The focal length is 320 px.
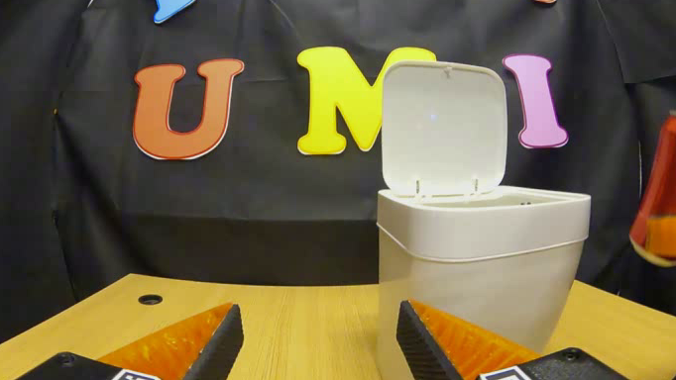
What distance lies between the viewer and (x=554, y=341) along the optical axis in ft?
1.15

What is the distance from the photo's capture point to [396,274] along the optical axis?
10.79 inches

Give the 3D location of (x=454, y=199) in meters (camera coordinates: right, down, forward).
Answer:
(0.149, 0.014, 0.386)

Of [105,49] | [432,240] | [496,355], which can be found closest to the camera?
[496,355]

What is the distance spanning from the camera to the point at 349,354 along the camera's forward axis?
15.88 inches

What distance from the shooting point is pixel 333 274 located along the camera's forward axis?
670mm

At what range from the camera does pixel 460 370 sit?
8.6 cm

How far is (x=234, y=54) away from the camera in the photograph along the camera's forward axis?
0.66 meters

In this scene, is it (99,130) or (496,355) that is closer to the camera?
(496,355)

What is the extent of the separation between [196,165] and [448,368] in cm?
67.2

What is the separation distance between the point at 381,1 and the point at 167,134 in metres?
0.66

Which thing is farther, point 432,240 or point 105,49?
point 105,49

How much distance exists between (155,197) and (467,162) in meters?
0.64

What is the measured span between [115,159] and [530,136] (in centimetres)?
101.6

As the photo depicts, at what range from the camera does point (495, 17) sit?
68.0cm

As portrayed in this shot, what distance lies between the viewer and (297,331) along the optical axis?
0.47 m

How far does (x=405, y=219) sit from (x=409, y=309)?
0.361 ft

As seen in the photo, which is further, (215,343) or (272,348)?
(272,348)

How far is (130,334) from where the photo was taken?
1.228 ft

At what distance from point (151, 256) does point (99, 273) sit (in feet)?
0.62

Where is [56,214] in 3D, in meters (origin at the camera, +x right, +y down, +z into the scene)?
(-0.696, 0.079, 0.555)

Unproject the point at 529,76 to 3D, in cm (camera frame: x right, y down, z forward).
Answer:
(50.5, -32.8, 66.8)

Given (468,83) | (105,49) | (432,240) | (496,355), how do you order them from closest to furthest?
(496,355) → (432,240) → (468,83) → (105,49)
